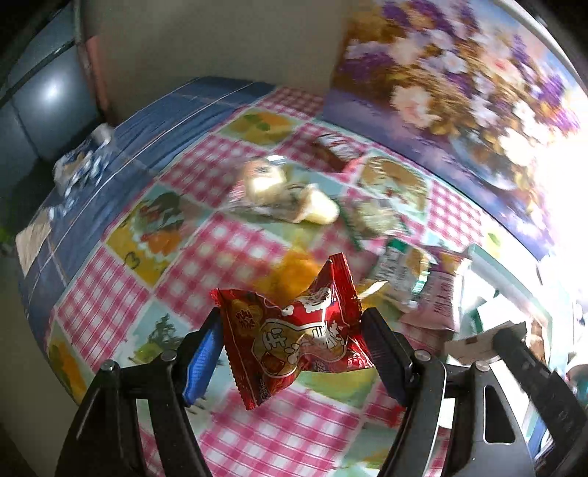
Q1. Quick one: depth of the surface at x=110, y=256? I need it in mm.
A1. It's 216 mm away.

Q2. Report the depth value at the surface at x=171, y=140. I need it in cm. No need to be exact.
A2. The surface at x=171, y=140 sits about 32 cm away.

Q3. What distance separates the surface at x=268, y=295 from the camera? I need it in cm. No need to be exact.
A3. Its depth is about 21 cm.

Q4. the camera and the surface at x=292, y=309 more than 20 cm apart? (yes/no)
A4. No

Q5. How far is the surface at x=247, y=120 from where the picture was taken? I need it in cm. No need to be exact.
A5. 35 cm.

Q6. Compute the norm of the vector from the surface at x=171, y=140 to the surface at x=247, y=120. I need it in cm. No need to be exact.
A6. My estimate is 14 cm.

